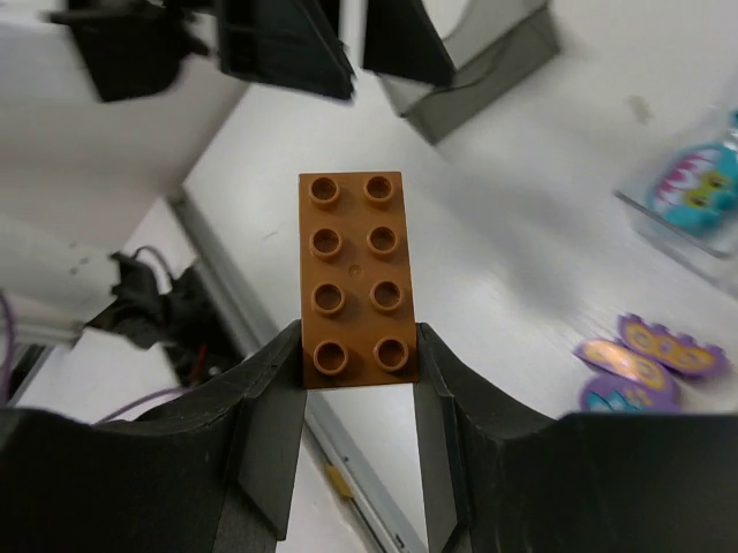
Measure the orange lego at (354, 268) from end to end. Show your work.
Physical span ≈ 6.2 cm
Opposite edges: (349, 173), (361, 385)
Span in the image = sqrt((361 - 349)^2 + (385 - 173)^2) = 212 px
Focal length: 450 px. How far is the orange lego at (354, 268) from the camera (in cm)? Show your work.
Depth = focal length * physical span / span in the image = 450 * 6.2 / 212 = 13.2 cm
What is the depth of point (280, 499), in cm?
10.2
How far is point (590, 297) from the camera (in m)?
0.347
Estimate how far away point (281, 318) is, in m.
0.529
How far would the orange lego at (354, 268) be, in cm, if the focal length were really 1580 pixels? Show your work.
Depth = focal length * physical span / span in the image = 1580 * 6.2 / 212 = 46.2 cm
